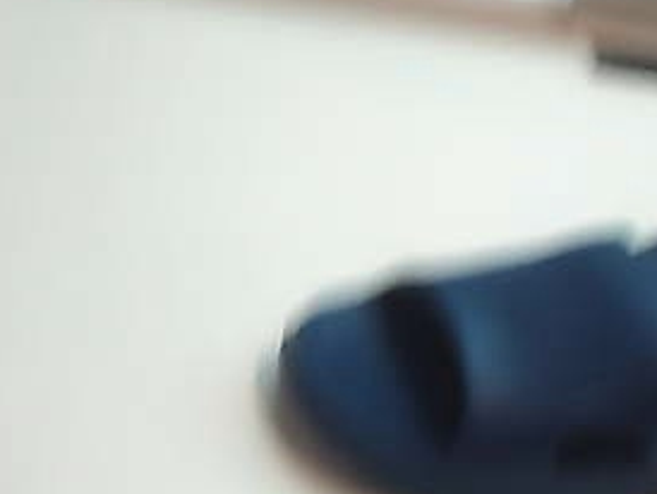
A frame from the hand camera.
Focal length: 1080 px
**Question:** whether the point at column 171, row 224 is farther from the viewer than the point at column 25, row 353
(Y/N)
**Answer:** Y

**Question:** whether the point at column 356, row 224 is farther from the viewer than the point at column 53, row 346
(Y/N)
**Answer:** Y

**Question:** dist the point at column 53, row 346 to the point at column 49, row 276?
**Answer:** ~4.3 centimetres

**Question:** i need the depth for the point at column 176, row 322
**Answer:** I'd estimate 46.1 centimetres.

